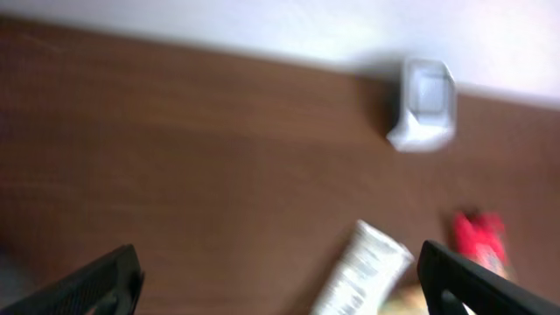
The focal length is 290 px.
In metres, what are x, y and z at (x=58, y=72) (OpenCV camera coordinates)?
(-0.325, -0.125, 0.409)

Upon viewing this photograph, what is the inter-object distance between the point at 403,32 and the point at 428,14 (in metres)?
0.04

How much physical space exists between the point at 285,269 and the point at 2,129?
0.42 meters

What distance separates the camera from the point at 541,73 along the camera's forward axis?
0.53 metres

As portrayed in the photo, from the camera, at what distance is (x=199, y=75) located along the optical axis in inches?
17.94

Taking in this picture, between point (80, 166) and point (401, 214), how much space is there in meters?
0.48

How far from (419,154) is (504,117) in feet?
0.78

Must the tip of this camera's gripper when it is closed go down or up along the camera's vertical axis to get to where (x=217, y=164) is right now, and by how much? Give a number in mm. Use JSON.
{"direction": "up", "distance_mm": 25}

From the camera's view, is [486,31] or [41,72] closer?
[41,72]

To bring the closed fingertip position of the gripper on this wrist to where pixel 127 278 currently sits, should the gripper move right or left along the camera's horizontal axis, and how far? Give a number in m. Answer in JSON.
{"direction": "left", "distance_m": 0.047}

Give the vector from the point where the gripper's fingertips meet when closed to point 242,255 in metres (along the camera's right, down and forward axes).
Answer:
(-0.053, 0.100, 0.298)

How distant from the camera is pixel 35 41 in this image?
41.4 cm

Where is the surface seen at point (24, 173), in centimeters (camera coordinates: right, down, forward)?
(-33.3, 2.0, 36.3)

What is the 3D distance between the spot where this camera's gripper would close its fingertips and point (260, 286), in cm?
32.5

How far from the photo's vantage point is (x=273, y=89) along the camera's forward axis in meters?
0.48

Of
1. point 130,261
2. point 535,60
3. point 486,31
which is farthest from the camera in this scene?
point 535,60

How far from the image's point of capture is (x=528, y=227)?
0.51m

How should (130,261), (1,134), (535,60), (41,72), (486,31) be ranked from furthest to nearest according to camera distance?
(535,60)
(486,31)
(41,72)
(1,134)
(130,261)

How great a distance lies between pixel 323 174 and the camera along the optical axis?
455 millimetres

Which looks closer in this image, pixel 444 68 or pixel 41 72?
pixel 41 72

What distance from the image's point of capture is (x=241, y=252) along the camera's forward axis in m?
0.39

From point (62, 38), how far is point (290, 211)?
43.0cm

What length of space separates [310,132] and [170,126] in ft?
0.72

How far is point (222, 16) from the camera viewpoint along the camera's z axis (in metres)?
0.43

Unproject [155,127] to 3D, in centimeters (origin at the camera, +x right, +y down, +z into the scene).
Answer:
(-18.6, -4.6, 41.7)

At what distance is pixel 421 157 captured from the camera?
1.660 feet

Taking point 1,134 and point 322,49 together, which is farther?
point 322,49
